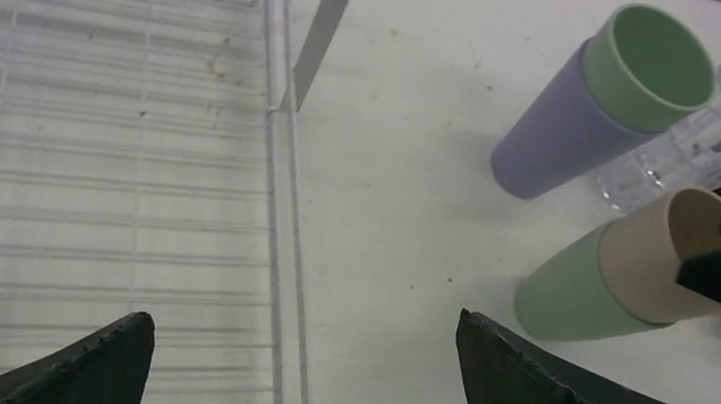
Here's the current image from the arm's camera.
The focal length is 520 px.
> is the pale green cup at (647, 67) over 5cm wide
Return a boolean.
true
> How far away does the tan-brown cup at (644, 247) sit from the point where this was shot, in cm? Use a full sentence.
In this image, the depth of the tan-brown cup at (644, 247) is roughly 30.0cm.
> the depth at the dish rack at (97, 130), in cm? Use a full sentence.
From the lens, the dish rack at (97, 130) is about 37.3cm away.
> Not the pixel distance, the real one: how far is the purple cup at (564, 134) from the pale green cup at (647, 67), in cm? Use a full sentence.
The segment joining the purple cup at (564, 134) and the pale green cup at (647, 67) has a length of 8.0cm.
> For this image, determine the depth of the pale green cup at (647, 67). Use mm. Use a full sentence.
Along the camera's viewing axis, the pale green cup at (647, 67) is 381mm out.
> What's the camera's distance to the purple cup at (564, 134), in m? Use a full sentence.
The camera sees the purple cup at (564, 134) at a depth of 0.382m.
